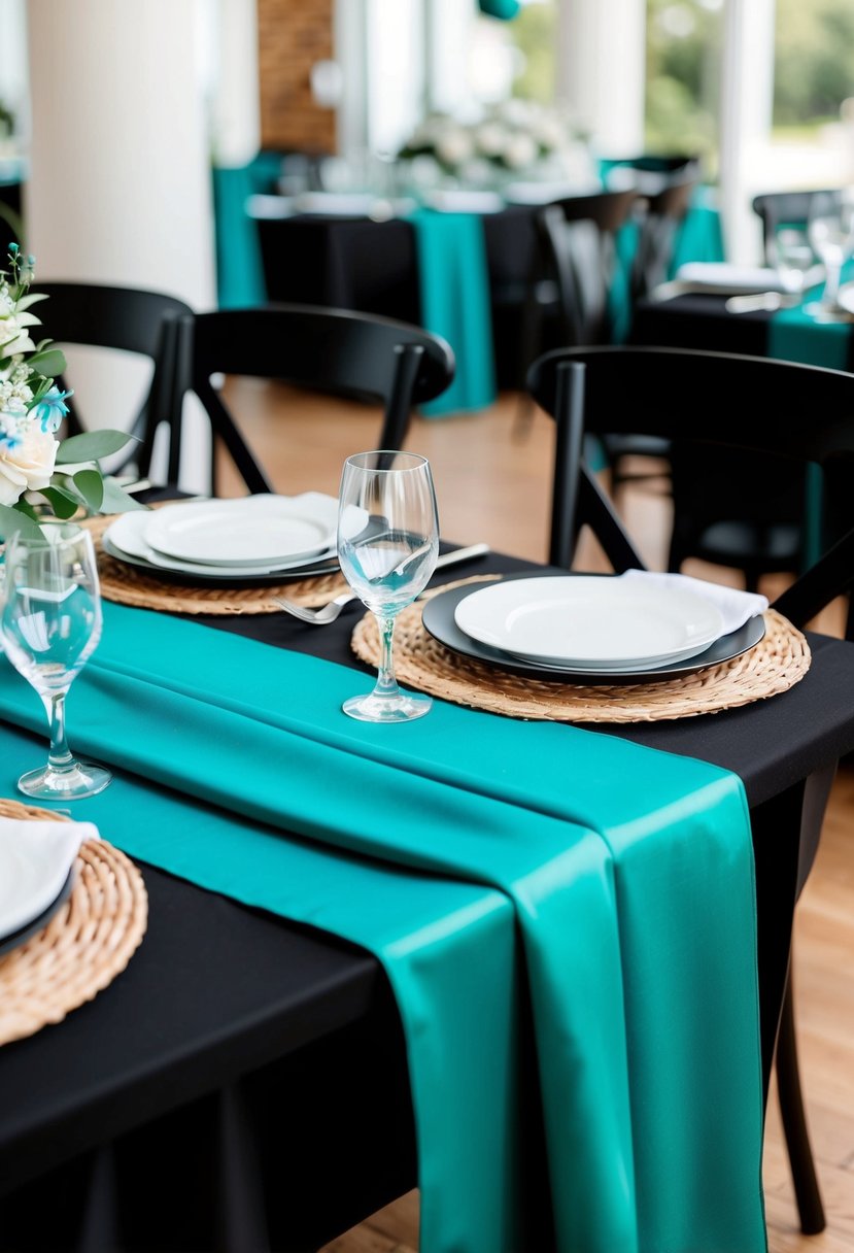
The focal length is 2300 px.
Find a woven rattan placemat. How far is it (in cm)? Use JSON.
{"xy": [577, 700], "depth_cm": 180.2}
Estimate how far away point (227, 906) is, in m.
1.515
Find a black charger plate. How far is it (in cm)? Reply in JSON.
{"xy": [581, 678], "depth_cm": 180.0}
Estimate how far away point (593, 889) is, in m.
1.567
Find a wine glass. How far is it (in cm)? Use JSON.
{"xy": [385, 559], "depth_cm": 175.7}
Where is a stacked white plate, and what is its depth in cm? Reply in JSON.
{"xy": [590, 622], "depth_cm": 191.6}
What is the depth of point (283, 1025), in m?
1.419
